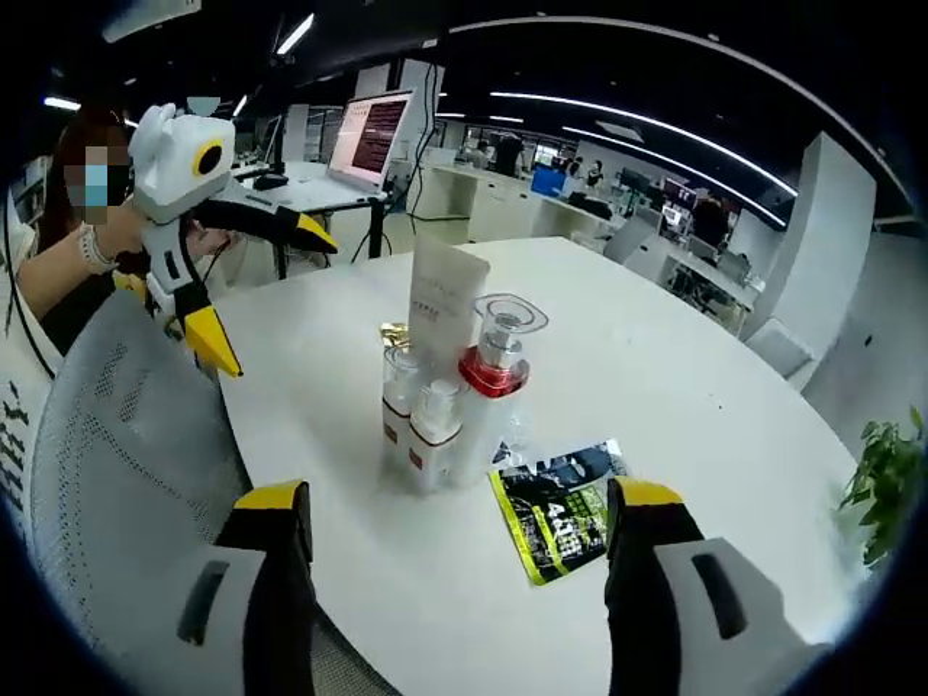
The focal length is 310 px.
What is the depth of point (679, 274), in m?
2.616
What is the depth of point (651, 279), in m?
1.909
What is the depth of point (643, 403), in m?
0.381
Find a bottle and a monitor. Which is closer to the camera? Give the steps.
Bottle: pixel (432, 424), depth: about 18.5 cm
Monitor: pixel (371, 119), depth: about 54.2 cm
Compare the depths: 18.5 < 54.2
Closer: bottle
